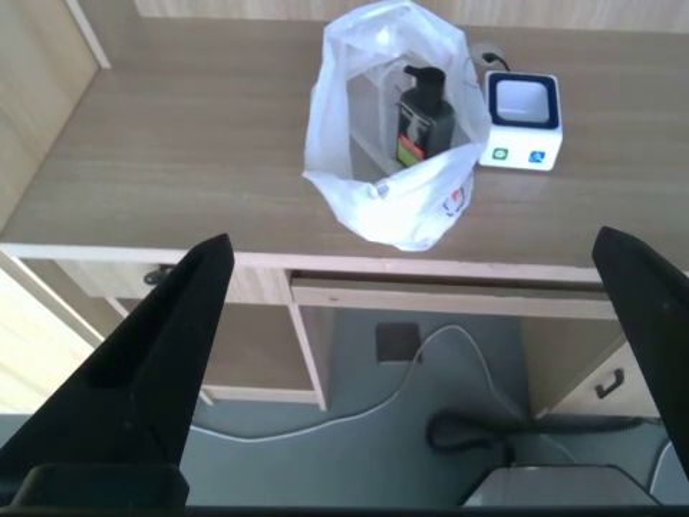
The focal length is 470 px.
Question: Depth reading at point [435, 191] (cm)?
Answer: 46.0 cm

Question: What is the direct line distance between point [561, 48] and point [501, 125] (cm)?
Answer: 29.6 cm

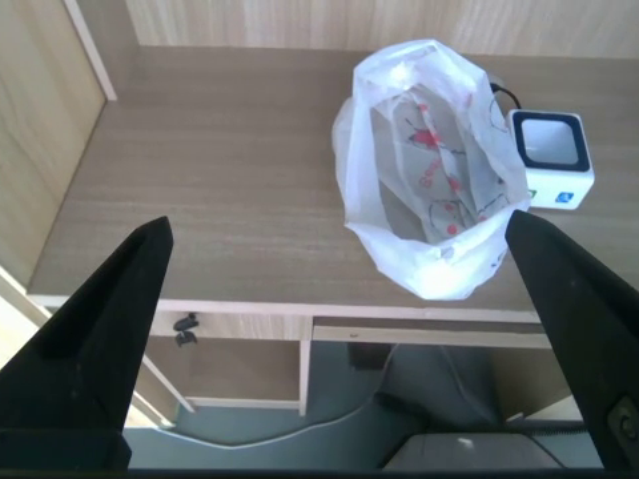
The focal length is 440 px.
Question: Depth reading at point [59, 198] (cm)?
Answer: 52.3 cm

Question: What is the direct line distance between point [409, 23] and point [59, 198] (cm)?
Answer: 56.6 cm

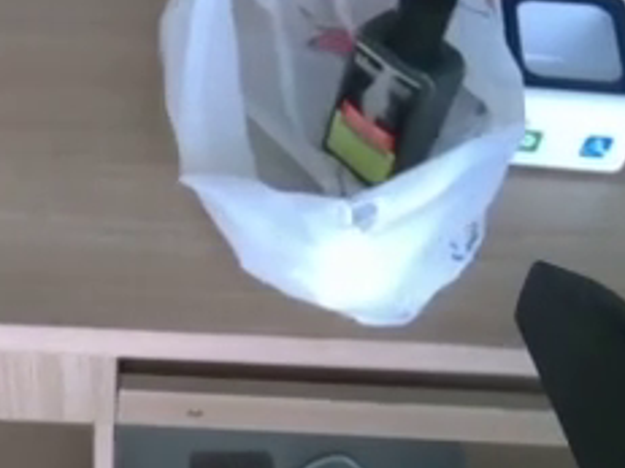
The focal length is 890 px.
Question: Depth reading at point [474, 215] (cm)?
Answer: 51.4 cm

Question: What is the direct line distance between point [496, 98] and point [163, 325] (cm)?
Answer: 23.5 cm

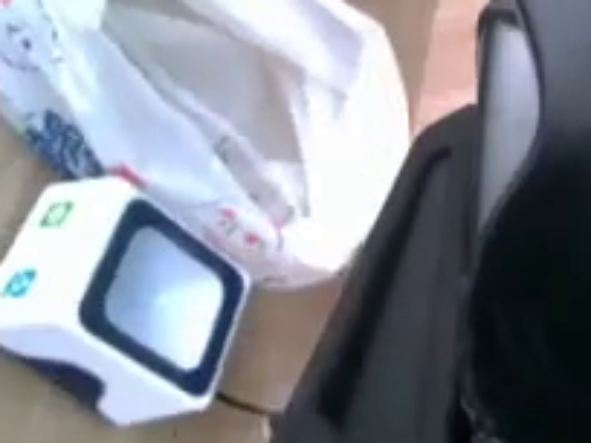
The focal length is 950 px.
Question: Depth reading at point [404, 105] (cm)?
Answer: 66.2 cm

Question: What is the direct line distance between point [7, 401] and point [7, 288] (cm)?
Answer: 5.9 cm

